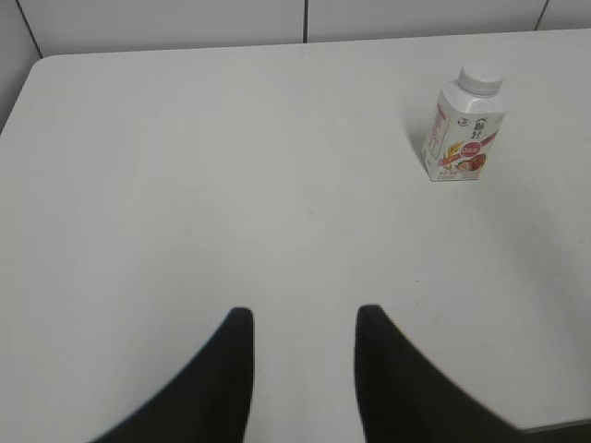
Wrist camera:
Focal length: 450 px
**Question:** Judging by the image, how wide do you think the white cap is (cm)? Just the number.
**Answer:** 3.4

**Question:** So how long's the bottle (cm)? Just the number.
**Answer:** 10.6

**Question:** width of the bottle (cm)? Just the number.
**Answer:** 5.5

